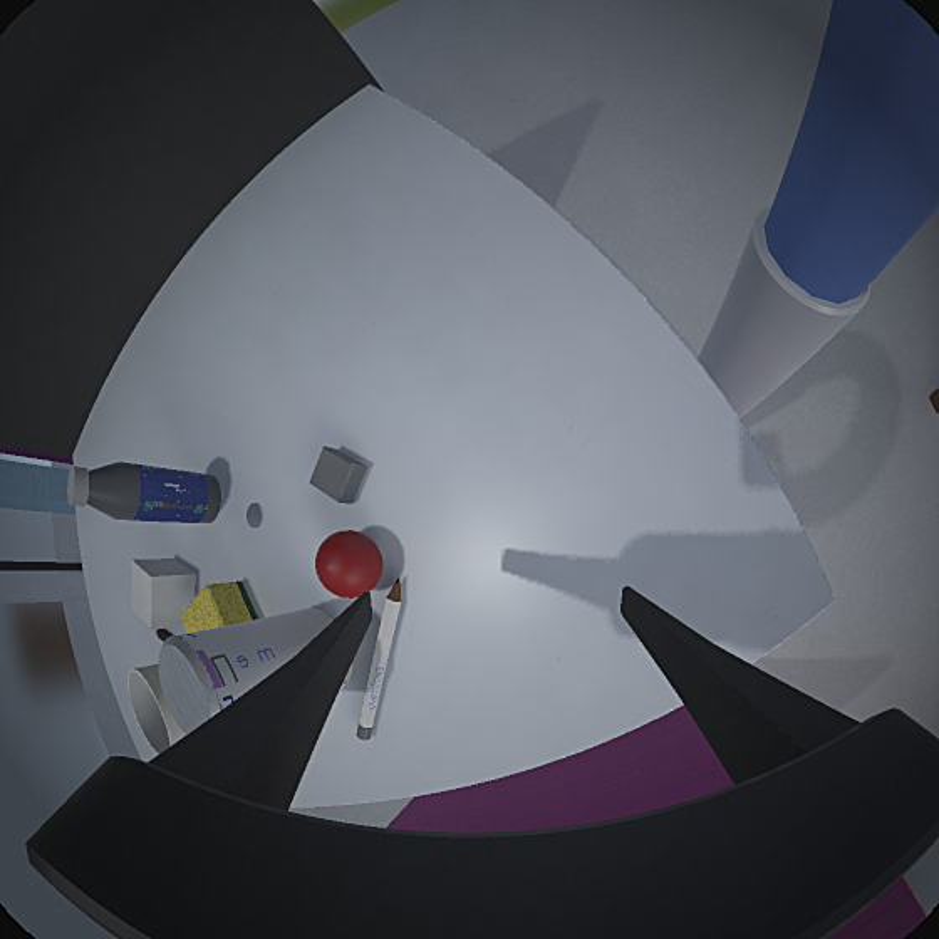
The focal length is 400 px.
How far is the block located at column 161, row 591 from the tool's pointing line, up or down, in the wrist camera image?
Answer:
In the gripper's frame, the block located at column 161, row 591 sits relative to its pointing line, up or down, at 7.8 centimeters down.
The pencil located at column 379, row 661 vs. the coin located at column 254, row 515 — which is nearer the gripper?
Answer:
The jaws are nearer to one of the pencil located at column 379, row 661 and the coin located at column 254, row 515, namely the pencil.
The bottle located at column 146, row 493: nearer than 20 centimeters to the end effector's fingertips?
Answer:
no
